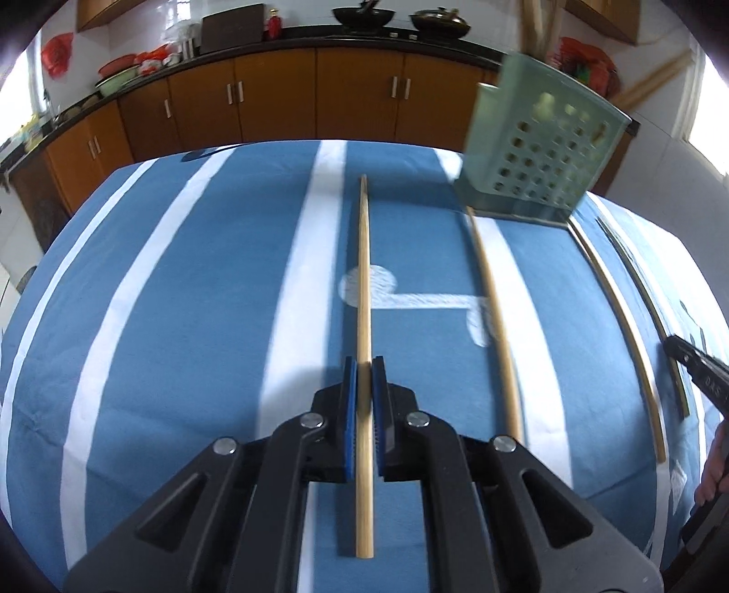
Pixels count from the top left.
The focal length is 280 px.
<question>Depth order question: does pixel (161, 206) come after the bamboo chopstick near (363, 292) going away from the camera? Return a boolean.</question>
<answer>true</answer>
